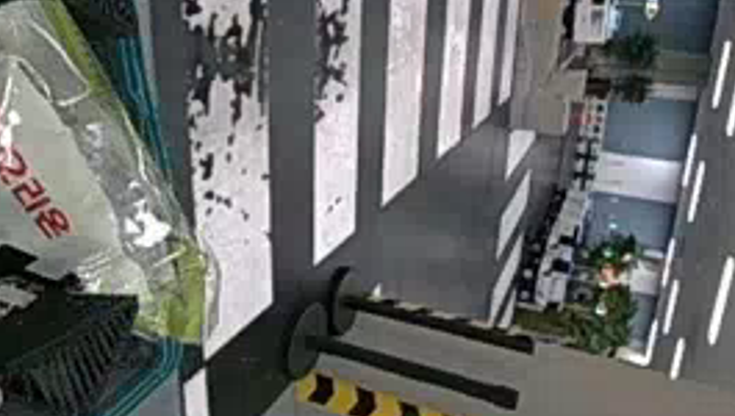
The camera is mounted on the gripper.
Please report the distance between the lens and the surface at column 514, row 79. Measure in m. A rough figure will do. Answer in JSON.
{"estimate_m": 6.1}

Check whether the distance from the camera to the surface at column 675, row 48 is below 5 metres. Answer in JSON.
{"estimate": false}

How far does the camera sit from the surface at column 692, row 300, in m? A rough figure will do. Answer in JSON.
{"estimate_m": 10.1}

Camera-to-surface at column 600, row 31 range, in m? A rough figure will do. Answer in JSON.
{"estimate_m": 8.4}

What depth would a depth sensor at the camera report for the surface at column 578, row 1, in m? A rough figure will do. Answer in JSON.
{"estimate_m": 8.1}

Tell me: the surface at column 176, row 392 or the surface at column 395, row 228, which is nearer the camera? Answer in JSON.
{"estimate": "surface at column 176, row 392"}

Compute the norm of the vector from the surface at column 176, row 392 to the surface at column 395, row 228. Measure in m. A rough figure will do. Answer in JSON.
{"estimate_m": 1.9}

